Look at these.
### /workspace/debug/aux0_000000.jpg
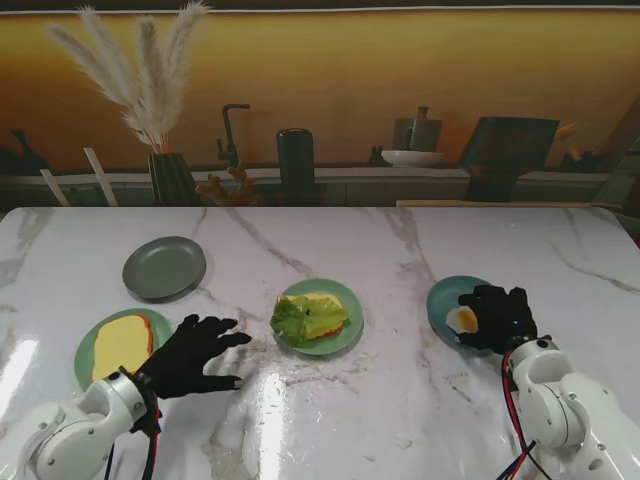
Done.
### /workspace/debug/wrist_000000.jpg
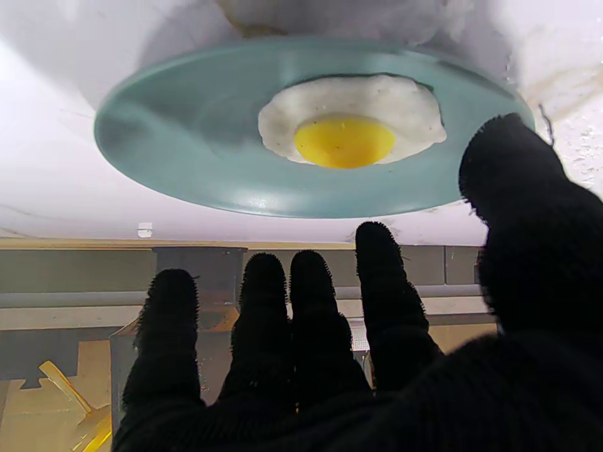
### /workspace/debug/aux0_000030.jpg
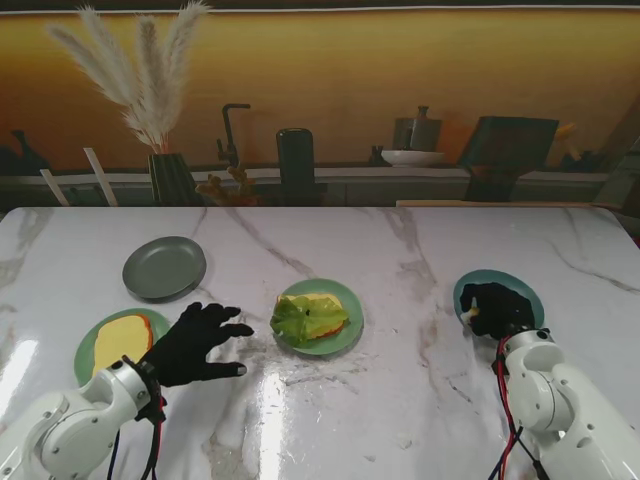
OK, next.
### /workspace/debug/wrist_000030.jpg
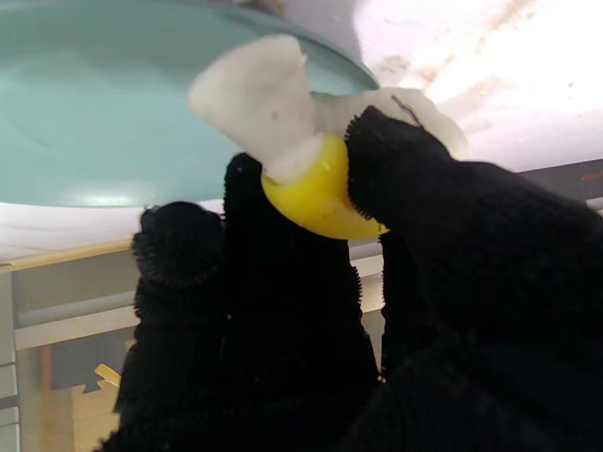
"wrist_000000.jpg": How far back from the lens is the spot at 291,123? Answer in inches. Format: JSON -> {"value_in": 5.2}
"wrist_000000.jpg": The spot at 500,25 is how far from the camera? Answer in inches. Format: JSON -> {"value_in": 3.8}
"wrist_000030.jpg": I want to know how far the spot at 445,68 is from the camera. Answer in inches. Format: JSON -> {"value_in": 5.8}
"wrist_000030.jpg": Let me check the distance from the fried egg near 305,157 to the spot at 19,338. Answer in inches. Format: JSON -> {"value_in": 20.3}
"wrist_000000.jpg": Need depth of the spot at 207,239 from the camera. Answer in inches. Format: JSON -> {"value_in": 18.2}
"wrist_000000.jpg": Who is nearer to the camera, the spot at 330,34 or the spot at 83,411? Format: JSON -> {"value": "spot at 330,34"}
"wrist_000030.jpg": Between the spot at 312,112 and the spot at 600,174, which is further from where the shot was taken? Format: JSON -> {"value": "spot at 600,174"}
